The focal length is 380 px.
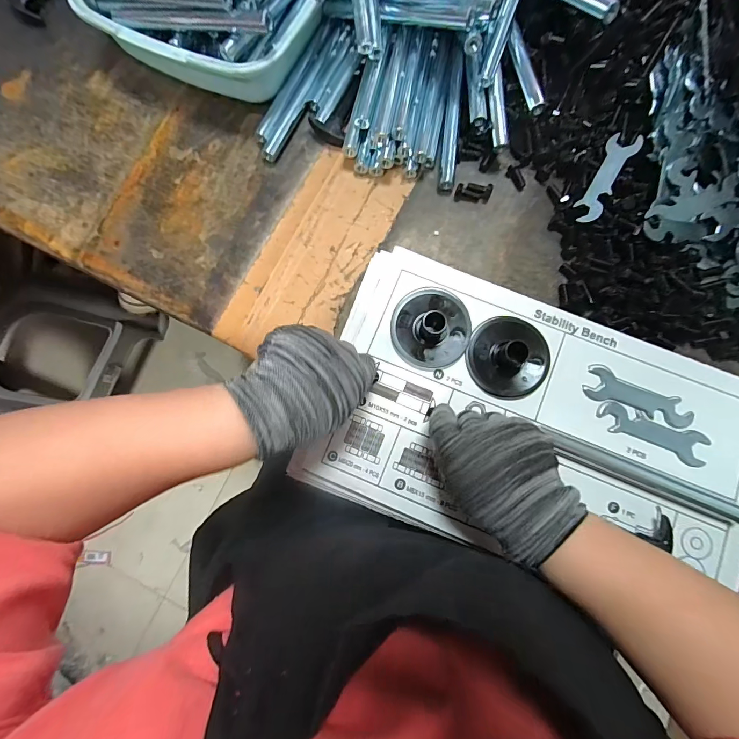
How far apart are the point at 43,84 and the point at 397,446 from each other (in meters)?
0.572

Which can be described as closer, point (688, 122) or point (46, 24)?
point (688, 122)

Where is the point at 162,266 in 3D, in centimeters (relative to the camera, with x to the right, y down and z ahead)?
(-21.1, -10.5, 38.7)

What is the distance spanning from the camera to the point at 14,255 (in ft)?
1.920

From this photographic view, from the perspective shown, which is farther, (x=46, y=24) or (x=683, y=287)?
(x=46, y=24)

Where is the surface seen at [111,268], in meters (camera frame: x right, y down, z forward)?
(-0.263, -0.103, 0.387)

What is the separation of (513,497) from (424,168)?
331 millimetres

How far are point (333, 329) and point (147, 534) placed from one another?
1079 millimetres

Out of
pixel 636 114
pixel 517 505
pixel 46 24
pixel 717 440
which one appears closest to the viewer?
pixel 517 505

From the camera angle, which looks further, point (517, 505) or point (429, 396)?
point (429, 396)

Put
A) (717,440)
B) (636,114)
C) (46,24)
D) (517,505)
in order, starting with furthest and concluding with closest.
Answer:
(46,24) > (636,114) > (717,440) > (517,505)

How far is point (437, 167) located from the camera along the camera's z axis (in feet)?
1.293

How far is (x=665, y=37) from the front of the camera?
13.75 inches

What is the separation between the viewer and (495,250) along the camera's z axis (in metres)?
0.381

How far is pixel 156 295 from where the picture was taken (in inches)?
15.02

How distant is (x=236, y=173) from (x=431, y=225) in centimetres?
21.5

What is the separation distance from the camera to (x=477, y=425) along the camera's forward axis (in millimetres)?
274

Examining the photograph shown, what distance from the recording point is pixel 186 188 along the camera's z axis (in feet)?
1.319

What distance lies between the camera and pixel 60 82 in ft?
1.428

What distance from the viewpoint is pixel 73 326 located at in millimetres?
1133

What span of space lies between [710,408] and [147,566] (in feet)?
4.290

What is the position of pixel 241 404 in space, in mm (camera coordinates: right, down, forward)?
(-80, 22, 236)

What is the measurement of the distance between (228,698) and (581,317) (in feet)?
1.215
